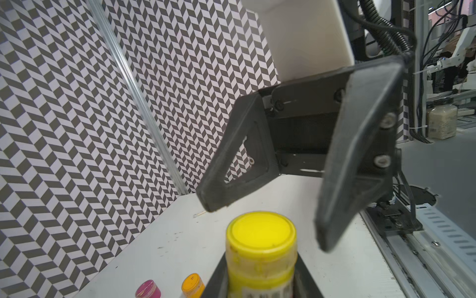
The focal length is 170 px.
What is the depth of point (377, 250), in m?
0.29
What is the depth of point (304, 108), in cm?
10.7
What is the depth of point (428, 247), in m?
0.26
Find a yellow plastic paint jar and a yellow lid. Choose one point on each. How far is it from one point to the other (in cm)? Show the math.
Yellow plastic paint jar: at (261, 246), depth ≈ 6.5 cm
Yellow lid: at (261, 232), depth ≈ 7.2 cm
Offset across the image ≈ 0.2 cm
Depth offset = 7.2 - 6.5 = 0.7 cm
Total distance = √(offset across the image² + depth offset²) = √(0.2² + 0.7²) = 0.7 cm
